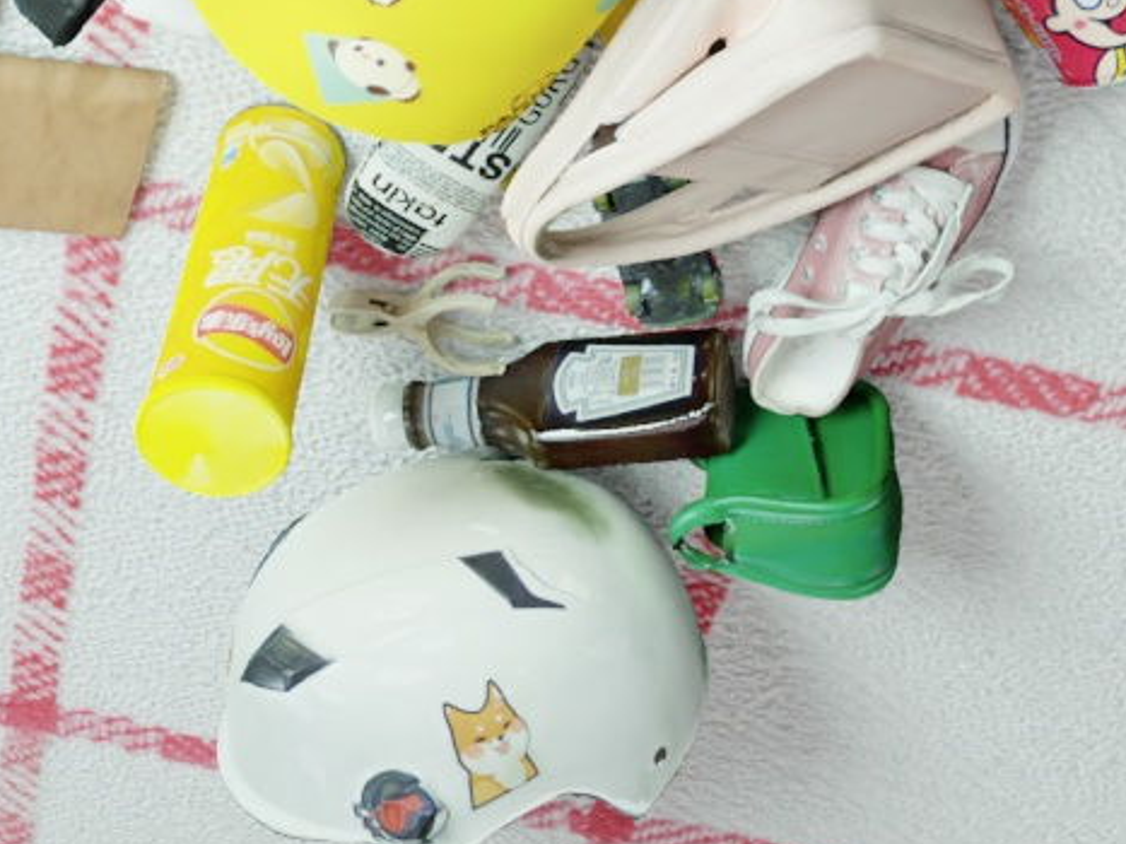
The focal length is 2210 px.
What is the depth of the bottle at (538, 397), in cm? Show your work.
Endpoints: (382, 422), (739, 394)
Real span: about 19.2 cm
Apparent span = sqrt((739 - 382)^2 + (422 - 394)^2) = 358 px
Depth = focal length * real span / apparent span = 2210 * 19.2 / 358 = 118.5 cm
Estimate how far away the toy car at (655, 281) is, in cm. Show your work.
Endpoints: (641, 177), (690, 326)
Real span: about 8.0 cm
Apparent span = sqrt((690 - 641)^2 + (326 - 177)^2) = 157 px
Depth = focal length * real span / apparent span = 2210 * 8.0 / 157 = 112.6 cm
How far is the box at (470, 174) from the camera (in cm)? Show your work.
Endpoints: (345, 187), (584, 76)
Real span: about 12.8 cm
Apparent span = sqrt((584 - 345)^2 + (187 - 76)^2) = 264 px
Depth = focal length * real span / apparent span = 2210 * 12.8 / 264 = 107.2 cm
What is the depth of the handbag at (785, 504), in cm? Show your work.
Endpoints: (669, 520), (902, 520)
Real span: about 12.4 cm
Apparent span = 902 - 669 = 233 px
Depth = focal length * real span / apparent span = 2210 * 12.4 / 233 = 117.6 cm
